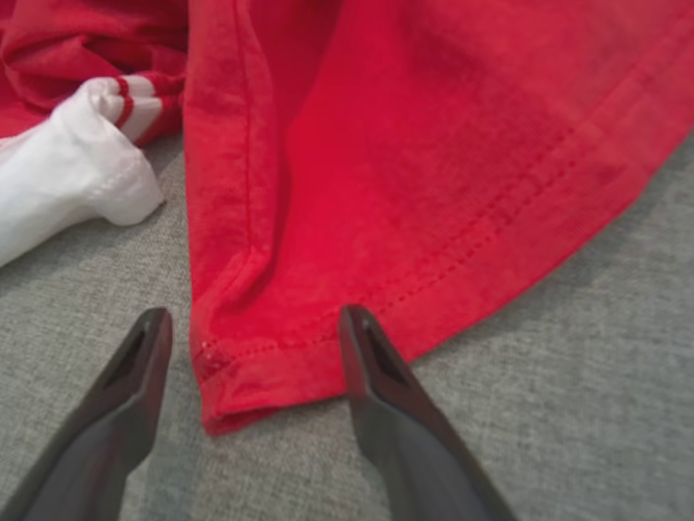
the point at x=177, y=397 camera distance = 0.100 metres
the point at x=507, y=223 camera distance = 0.109 metres
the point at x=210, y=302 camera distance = 0.103 metres
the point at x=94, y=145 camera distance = 0.112 metres
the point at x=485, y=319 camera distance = 0.106 metres
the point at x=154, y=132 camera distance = 0.137 metres
